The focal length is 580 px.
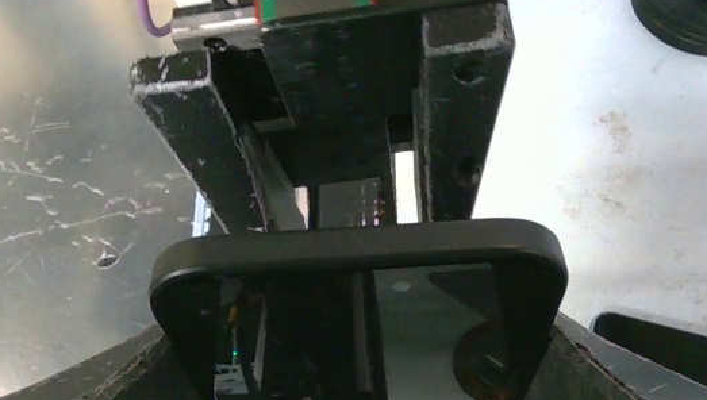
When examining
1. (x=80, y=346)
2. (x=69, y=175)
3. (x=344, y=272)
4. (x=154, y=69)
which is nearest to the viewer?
(x=344, y=272)

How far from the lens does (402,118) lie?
0.175m

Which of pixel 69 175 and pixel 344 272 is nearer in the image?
pixel 344 272

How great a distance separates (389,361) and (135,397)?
47mm

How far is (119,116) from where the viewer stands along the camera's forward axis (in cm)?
45.2

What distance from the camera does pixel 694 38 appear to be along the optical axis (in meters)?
0.447

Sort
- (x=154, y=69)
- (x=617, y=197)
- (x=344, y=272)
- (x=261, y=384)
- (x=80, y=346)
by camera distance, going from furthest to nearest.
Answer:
(x=617, y=197)
(x=80, y=346)
(x=154, y=69)
(x=261, y=384)
(x=344, y=272)

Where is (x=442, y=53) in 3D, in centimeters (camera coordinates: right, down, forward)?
(2.1, -3.4, 13.6)

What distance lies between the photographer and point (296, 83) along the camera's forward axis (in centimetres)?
16.0

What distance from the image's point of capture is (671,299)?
369 millimetres

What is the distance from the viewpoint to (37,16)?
503 millimetres

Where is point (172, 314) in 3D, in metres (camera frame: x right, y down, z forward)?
(-0.031, 0.020, 0.101)

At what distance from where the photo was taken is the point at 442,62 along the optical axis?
0.455 feet

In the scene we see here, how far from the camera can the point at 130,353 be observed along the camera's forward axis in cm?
10.1

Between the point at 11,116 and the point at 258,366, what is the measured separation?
0.434 m

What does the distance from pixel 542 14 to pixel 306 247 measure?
17.55 inches

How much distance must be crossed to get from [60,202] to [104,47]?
0.458ft

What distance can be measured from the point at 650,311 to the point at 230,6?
334 millimetres

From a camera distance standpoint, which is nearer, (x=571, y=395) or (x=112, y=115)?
(x=571, y=395)

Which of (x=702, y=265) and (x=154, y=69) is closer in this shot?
(x=154, y=69)

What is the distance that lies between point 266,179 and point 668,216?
0.327 metres

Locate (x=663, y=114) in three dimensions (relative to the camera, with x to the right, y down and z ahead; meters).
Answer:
(0.231, -0.064, 0.430)

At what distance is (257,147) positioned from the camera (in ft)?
0.552
